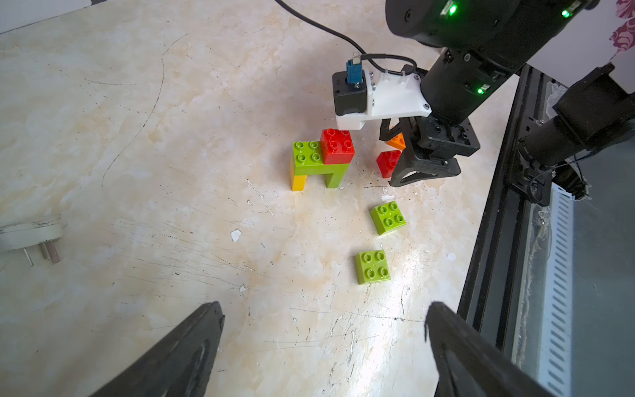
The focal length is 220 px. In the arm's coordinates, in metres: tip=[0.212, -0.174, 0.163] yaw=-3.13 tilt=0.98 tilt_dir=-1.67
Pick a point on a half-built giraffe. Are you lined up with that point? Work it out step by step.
Half-built giraffe: at (320, 157)
Where the gripper would land if lowered vertically: (296, 318)
Offset right in the image ≈ 0.018 m
Offset up in the image ≈ 0.151 m
Image right, in the arm's axes = (cos(yaw), sin(yaw)) = (cos(-3.13), sin(-3.13)) = (-1.000, -0.012)
Image up, in the arm's axes = (-sin(yaw), cos(yaw)) = (0.012, -1.000)
Move = offset right × image right + offset up × image up = 0.018 × (-1.000, -0.012) + 0.151 × (0.012, -1.000) = (-0.016, -0.151) m
Goal = tip + move = (0.212, -0.174) + (-0.016, -0.151) = (0.196, -0.325) m
Distance to move = √((-0.016)² + (-0.151)²) = 0.152 m
Lined up (within 0.02 m)? 0.152 ≥ 0.02, so no
